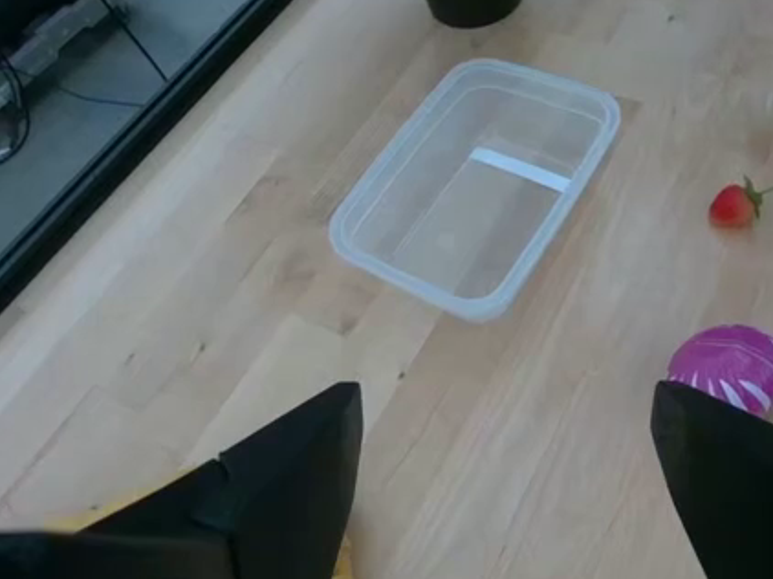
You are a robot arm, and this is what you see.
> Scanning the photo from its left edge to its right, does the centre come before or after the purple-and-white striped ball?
Before.
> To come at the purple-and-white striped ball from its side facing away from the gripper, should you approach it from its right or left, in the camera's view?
Right.
